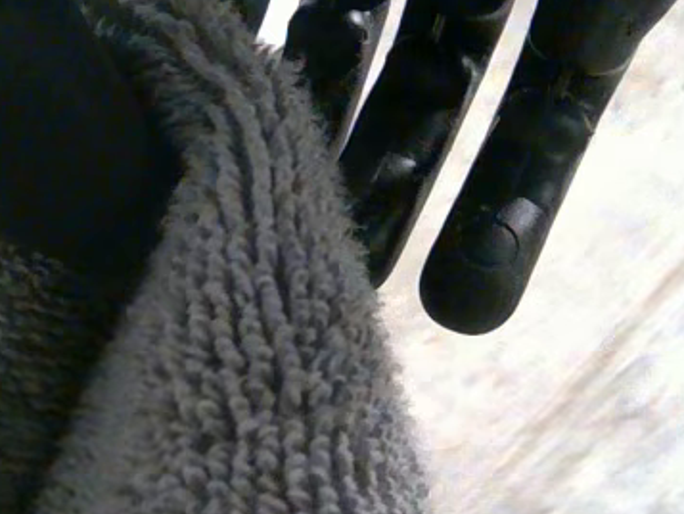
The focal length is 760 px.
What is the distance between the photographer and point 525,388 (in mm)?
653

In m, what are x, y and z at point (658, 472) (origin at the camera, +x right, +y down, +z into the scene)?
(0.238, 0.164, 0.595)

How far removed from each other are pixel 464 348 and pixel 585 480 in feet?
0.49

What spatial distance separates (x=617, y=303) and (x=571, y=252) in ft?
0.22

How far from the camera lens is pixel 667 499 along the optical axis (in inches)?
22.94

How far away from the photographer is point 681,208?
729mm

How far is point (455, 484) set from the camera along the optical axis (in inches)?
24.12

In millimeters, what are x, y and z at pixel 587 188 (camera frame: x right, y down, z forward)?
(231, -63, 764)

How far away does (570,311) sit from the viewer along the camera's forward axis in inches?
27.11

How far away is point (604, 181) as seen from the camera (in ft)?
2.51

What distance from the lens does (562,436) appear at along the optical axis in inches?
24.60

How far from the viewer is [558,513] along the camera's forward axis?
58.8cm

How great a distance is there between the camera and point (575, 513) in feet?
1.92

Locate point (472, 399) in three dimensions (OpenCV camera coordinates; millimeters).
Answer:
(109, 122, 656)
